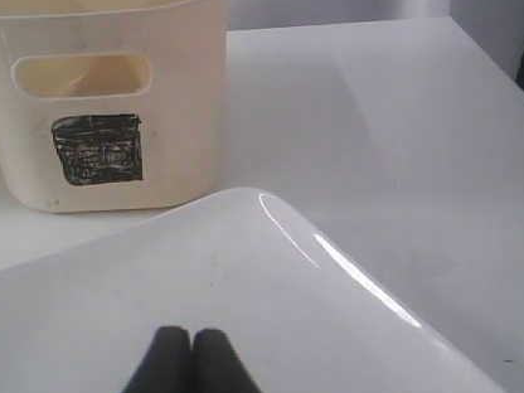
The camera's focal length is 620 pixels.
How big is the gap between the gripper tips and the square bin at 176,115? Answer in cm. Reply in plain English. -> The distance separating the square bin at 176,115 from the fingertips is 25.9 centimeters.
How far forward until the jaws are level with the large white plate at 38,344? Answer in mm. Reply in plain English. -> The forward offset of the large white plate at 38,344 from the gripper's fingertips along the gripper's pointing direction is 183 millimeters.
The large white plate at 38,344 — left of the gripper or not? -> Yes.
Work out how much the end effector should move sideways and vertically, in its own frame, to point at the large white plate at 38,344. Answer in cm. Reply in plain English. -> Aligning the claw with the large white plate at 38,344 in the tool frame takes 7.7 centimeters to the left and 11.4 centimeters down.
